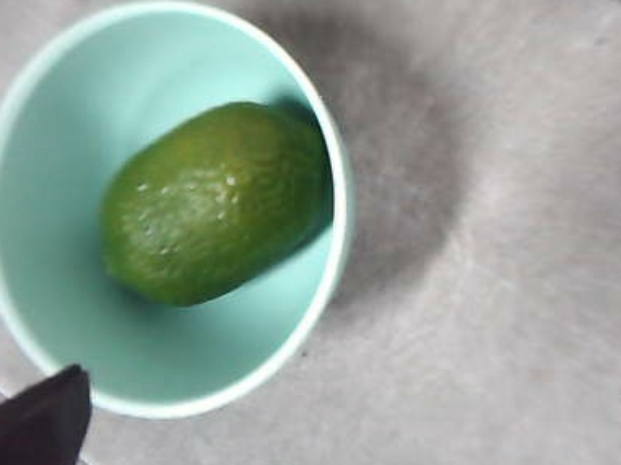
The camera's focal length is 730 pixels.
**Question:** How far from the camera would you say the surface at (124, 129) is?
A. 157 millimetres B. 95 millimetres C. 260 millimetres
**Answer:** C

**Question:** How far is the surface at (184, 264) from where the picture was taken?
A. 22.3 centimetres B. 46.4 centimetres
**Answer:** A

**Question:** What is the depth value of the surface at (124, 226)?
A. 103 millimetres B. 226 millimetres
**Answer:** B

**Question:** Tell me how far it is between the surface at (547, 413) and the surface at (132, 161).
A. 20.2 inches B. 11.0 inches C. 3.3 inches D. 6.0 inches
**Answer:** D

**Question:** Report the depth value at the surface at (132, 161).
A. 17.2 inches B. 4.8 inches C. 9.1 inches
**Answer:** C

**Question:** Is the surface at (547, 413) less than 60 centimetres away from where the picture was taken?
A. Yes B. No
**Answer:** A

